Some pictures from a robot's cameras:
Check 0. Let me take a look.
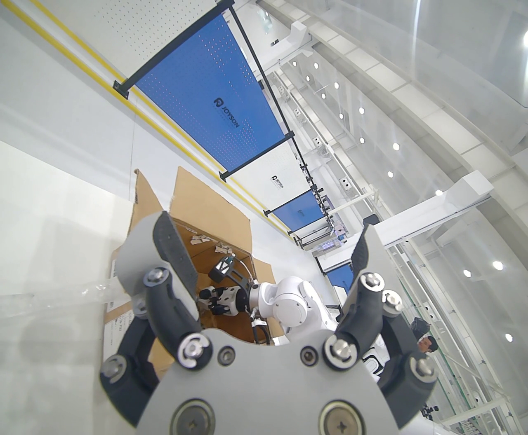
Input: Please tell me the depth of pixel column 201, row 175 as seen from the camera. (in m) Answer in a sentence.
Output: It's 2.28 m away.
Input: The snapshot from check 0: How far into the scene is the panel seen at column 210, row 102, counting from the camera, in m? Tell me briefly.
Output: About 1.95 m from the camera.
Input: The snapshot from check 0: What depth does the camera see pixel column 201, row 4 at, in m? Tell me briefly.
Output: Looks like 1.32 m.
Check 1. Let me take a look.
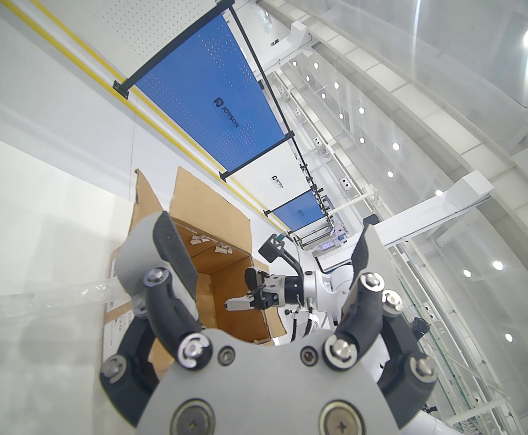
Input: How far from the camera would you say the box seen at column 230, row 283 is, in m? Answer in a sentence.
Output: It's 0.58 m away.
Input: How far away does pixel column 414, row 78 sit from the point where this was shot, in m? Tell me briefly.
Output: 6.88 m, roughly.
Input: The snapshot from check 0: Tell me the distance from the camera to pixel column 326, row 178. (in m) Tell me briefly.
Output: Estimated at 8.79 m.
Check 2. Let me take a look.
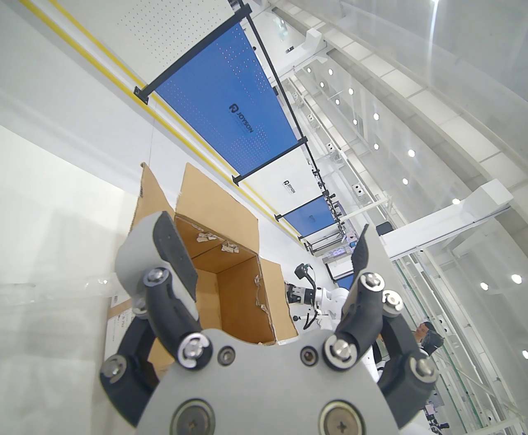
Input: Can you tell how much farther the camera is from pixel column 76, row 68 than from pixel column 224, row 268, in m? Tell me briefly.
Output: 0.56 m, approximately.
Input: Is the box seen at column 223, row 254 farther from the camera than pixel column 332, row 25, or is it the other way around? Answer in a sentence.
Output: Pixel column 332, row 25 is farther.
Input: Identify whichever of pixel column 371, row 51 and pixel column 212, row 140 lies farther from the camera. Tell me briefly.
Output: Pixel column 371, row 51, I'd say.
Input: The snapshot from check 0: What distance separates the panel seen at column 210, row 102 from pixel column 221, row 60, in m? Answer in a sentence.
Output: That's roughly 0.40 m.
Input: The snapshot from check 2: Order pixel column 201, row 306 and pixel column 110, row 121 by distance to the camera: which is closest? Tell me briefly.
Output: Pixel column 201, row 306.
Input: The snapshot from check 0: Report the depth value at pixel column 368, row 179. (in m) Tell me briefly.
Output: Maybe 8.65 m.
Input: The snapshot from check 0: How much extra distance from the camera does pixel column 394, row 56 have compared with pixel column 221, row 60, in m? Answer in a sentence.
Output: Pixel column 394, row 56 is 5.55 m farther back.
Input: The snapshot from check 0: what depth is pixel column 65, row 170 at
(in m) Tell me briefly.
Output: Roughly 0.93 m.
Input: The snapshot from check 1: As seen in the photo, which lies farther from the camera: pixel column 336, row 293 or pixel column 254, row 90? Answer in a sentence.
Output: Pixel column 254, row 90 is the farther one.
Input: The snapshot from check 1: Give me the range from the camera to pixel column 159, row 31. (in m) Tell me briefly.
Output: Roughly 1.38 m.
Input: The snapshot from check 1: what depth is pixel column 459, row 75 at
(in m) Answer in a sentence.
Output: I'd say 5.53 m.
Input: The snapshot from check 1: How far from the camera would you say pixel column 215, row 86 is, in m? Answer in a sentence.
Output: It's 1.83 m away.
